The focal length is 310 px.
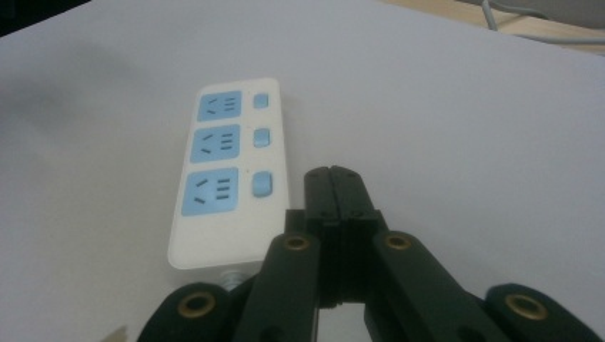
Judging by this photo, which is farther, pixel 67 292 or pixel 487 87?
pixel 487 87

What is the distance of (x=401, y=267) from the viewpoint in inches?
2.51

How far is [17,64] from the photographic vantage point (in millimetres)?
370

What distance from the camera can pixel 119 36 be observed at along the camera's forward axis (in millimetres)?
398

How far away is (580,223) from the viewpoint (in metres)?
0.197

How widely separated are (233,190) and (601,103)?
31.1 cm

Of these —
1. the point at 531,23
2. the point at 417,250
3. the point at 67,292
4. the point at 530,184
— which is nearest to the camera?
the point at 417,250

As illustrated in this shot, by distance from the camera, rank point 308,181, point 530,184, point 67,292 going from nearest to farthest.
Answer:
point 308,181 < point 67,292 < point 530,184

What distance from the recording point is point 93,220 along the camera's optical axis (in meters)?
0.225

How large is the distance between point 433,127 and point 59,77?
0.399 meters

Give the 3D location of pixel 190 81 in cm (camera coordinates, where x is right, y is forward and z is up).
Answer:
(-11.7, 32.4, 9.3)

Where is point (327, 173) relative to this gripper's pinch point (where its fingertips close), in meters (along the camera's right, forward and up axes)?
(0.001, 0.011, 0.006)

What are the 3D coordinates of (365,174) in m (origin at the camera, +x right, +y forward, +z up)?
(0.048, 0.232, -0.003)

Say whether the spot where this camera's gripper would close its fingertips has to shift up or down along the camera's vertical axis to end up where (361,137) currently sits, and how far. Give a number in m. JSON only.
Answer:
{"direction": "up", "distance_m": 0.034}

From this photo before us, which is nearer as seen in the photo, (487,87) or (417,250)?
(417,250)

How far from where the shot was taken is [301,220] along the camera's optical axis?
0.090 meters

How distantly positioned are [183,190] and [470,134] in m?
0.222

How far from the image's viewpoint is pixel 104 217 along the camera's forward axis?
225 mm

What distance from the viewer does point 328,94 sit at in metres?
0.293

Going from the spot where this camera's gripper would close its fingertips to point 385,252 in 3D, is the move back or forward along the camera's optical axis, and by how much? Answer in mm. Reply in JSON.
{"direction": "back", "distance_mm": 43}

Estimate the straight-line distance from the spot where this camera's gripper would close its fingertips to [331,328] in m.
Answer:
0.098

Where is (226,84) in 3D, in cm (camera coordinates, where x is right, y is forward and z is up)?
(-6.5, 26.7, 7.4)

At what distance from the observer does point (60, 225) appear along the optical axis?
0.733ft

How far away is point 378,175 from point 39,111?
338mm

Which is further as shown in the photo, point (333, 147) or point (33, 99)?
point (33, 99)

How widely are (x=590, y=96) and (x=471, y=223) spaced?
0.182 m

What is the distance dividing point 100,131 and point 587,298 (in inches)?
14.85
